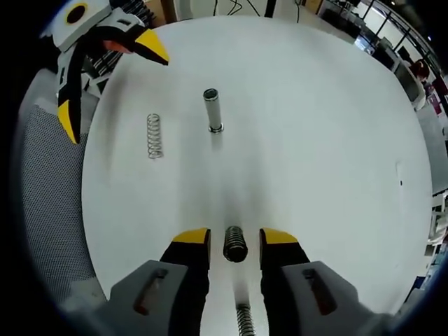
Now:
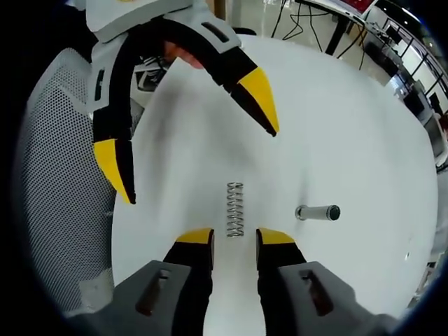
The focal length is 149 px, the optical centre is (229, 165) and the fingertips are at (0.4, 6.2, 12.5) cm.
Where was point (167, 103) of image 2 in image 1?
[117, 91]
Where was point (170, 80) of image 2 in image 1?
[117, 71]
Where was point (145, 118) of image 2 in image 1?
[100, 107]
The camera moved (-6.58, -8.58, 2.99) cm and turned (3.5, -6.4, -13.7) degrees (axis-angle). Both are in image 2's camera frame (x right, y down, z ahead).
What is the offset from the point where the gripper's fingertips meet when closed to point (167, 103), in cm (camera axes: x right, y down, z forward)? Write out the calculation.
Match in image 1: (117, 91)
Lens distortion: too large to triangulate
Depth ≈ 18.1 cm
Right of the camera ≈ -8.5 cm
Down from the camera ≈ -8.6 cm
From the fingertips = (right, down, depth) - fingertips = (-8.5, -8.6, 18.1) - (0.4, 6.2, 12.5) = (-8.9, -14.8, 5.6) cm
Would closing now pinch that exact spot? no
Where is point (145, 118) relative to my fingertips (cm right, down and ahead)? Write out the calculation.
Match in image 1: (100, 107)
Lens distortion: too large to triangulate
Depth ≈ 17.6 cm
Right of the camera ≈ -11.6 cm
Down from the camera ≈ -6.6 cm
From the fingertips = (right, down, depth) - fingertips = (-11.6, -6.6, 17.6) - (0.4, 6.2, 12.5) = (-12.0, -12.8, 5.1) cm
Would closing now pinch that exact spot? no
